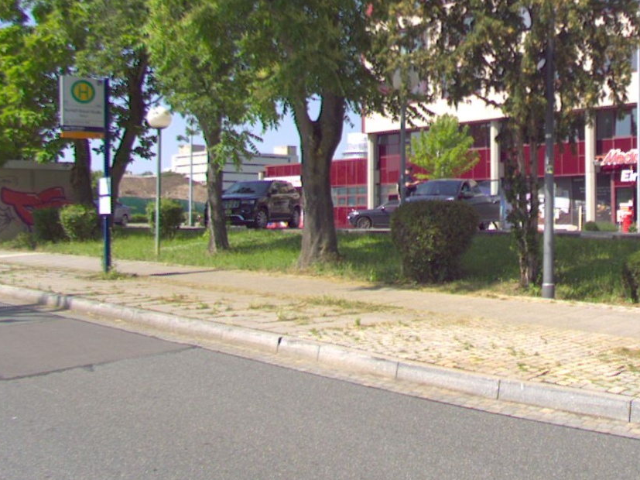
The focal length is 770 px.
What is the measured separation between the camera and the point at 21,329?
9.96 metres

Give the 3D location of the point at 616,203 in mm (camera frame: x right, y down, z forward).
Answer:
(17366, -2018, 43235)

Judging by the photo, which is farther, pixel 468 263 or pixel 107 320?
pixel 468 263

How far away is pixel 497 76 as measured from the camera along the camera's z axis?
421 inches

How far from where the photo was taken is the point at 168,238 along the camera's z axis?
23.2 m

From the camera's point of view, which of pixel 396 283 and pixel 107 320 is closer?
pixel 107 320

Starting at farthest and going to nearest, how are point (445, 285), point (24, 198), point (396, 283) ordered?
point (24, 198)
point (396, 283)
point (445, 285)

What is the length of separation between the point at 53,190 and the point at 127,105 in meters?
4.67

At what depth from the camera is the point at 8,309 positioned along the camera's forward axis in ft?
39.0

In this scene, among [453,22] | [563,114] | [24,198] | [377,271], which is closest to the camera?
[563,114]

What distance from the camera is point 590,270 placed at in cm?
1116

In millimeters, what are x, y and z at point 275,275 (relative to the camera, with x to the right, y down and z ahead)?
(-763, 615, 14682)

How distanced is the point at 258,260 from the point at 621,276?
27.5ft

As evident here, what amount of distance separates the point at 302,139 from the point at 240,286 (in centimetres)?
298

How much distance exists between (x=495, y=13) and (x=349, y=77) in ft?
15.9

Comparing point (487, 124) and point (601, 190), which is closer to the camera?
point (601, 190)

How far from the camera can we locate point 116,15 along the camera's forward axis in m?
19.8

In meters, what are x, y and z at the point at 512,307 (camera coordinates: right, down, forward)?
(2.33, 0.81, 9.17)

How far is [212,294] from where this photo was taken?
39.6ft

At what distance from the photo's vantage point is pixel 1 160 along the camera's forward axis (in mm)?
27471

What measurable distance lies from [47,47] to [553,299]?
1716cm

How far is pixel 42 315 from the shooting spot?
11152mm

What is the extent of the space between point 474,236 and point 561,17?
419cm
